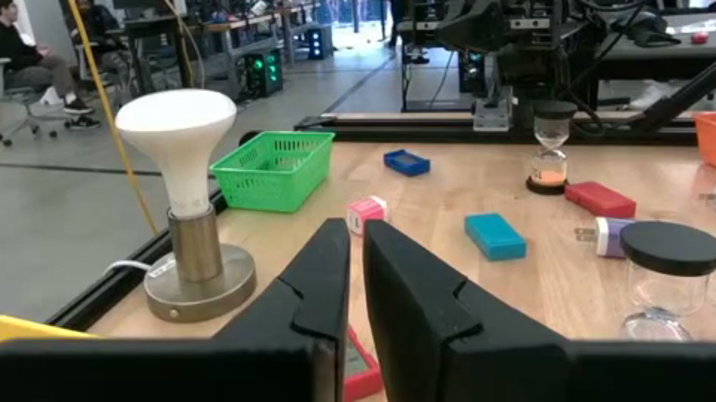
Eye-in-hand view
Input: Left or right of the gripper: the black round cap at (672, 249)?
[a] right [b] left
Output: a
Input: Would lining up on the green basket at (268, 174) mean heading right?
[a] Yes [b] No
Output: b
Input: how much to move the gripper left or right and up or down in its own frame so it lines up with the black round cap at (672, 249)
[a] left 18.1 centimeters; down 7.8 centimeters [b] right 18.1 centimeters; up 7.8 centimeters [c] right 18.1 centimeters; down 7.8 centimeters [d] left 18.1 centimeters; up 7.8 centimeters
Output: c
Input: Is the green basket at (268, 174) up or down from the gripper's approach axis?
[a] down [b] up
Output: a
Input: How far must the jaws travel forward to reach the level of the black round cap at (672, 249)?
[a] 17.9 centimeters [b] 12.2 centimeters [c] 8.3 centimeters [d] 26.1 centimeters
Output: b
